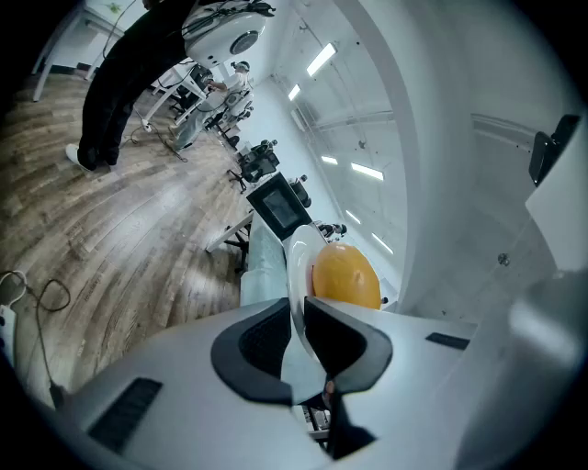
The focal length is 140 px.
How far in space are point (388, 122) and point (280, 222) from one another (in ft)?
10.806

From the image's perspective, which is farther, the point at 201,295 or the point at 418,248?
the point at 418,248

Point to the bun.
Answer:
[346,275]

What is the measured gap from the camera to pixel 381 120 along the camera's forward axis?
2.196 metres

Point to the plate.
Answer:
[297,265]

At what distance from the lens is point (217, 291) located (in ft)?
3.602

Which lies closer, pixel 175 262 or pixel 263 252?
pixel 263 252

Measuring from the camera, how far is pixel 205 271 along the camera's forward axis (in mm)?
1103

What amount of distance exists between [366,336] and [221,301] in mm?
1367

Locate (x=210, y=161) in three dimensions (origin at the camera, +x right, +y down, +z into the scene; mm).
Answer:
(-1766, -1465, 2426)

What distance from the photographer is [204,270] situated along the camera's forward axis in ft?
3.610

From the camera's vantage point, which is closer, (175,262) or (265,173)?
(175,262)

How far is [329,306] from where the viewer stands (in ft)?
0.283

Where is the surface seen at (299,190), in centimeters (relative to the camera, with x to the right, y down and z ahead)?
(3.5, -54.1, 177.0)

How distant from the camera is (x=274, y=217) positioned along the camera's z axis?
0.827 meters

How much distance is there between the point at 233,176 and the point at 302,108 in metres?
3.792

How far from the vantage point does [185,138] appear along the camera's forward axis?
136.0 cm

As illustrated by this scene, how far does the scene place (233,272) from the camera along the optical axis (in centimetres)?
145.8

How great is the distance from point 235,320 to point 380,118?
145.84 inches
